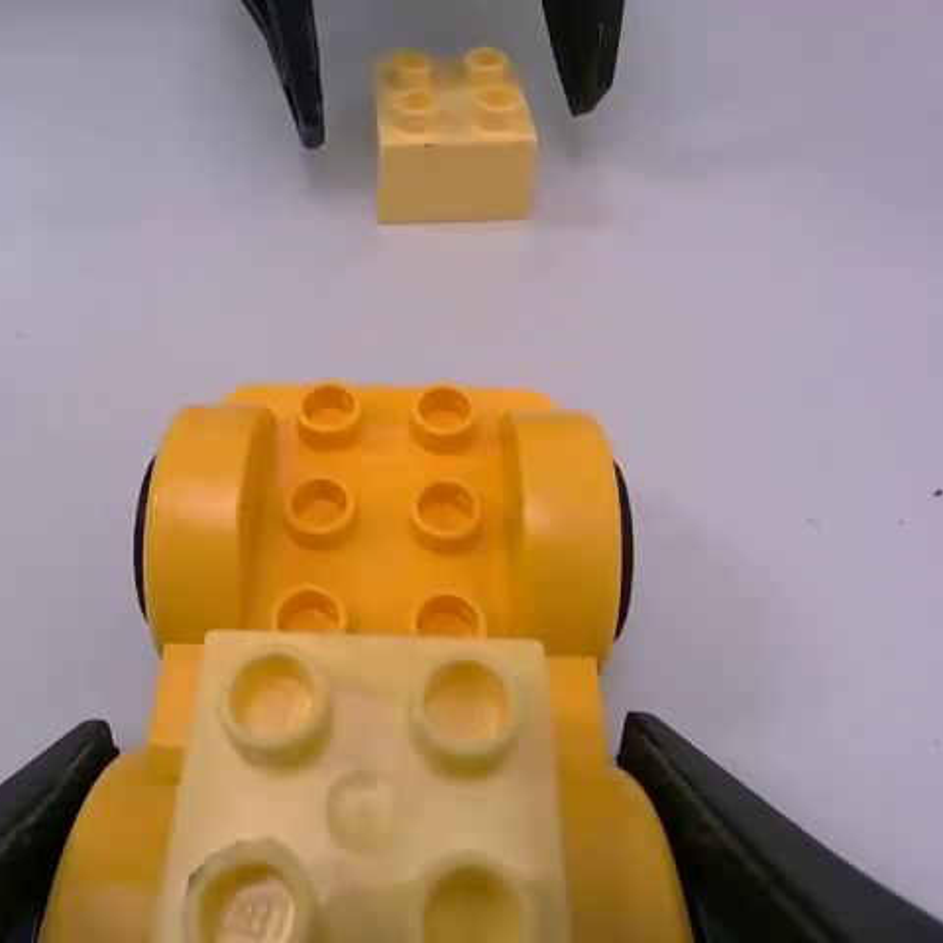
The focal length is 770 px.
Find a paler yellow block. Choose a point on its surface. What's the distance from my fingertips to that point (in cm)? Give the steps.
Where the fingertips would meet: pixel (369, 763), depth ≈ 9.5 cm
Paler yellow block: pixel (454, 118), depth ≈ 15.6 cm
Forward = object depth - fingertip depth = 15.6 - 9.5 = 6.1 cm
Right of the fingertips ≈ 1.8 cm
Down from the fingertips ≈ -10.9 cm
Total distance = sqrt(forward^2 + right^2 + down^2) = sqrt(6.1^2 + 1.8^2 + (-10.9)^2) = 12.6 cm
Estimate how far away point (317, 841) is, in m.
0.063
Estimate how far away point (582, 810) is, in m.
0.071
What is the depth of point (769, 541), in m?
0.122
